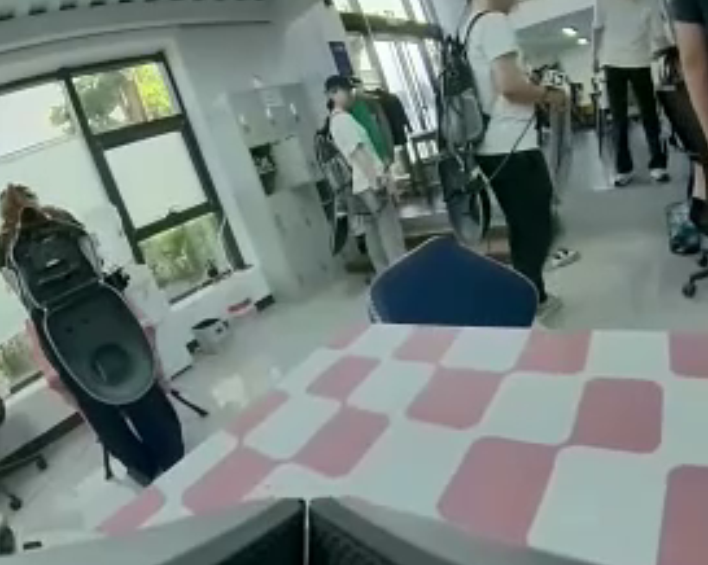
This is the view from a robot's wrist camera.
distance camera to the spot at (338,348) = 0.5 meters
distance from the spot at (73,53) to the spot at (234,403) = 2.9 meters
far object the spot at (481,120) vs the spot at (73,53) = the spot at (73,53)
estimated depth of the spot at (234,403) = 2.1 meters
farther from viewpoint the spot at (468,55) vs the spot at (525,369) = the spot at (468,55)
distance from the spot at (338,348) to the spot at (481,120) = 1.4 meters
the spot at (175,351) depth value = 2.8 meters
